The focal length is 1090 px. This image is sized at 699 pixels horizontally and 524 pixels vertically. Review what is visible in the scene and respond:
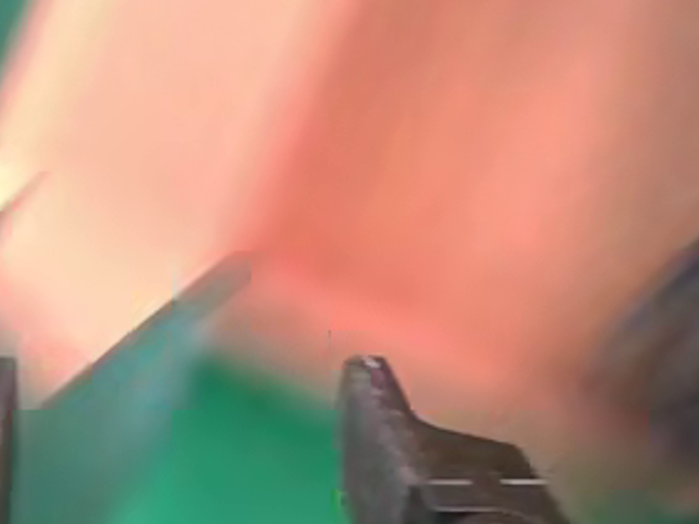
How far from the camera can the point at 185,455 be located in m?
0.328

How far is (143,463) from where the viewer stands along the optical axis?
333 millimetres

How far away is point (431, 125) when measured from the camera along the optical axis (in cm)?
30.6

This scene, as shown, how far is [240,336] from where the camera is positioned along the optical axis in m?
0.325

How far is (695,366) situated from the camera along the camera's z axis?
265 millimetres

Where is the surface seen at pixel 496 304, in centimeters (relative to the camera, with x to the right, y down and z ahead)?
(3.6, 1.2, 29.4)

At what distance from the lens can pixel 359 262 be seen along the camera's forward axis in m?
0.310

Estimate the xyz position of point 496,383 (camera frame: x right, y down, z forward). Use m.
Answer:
(0.036, 0.032, 0.291)

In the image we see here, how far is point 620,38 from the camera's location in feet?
0.954

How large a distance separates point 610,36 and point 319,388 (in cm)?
11.6

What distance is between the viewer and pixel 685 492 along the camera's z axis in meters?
0.263

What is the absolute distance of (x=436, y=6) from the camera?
30.5 cm

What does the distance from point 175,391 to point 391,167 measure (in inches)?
3.70

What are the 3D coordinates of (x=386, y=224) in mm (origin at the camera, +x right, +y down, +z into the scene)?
(9, -10, 308)
